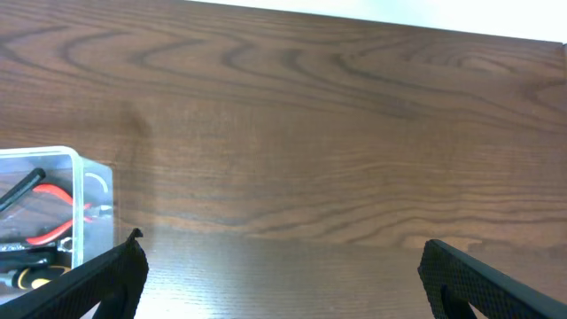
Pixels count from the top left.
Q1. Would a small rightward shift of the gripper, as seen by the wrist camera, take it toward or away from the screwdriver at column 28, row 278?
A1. away from

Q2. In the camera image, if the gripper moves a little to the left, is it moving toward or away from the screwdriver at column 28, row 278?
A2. toward

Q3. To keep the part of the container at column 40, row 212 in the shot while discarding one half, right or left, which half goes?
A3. right

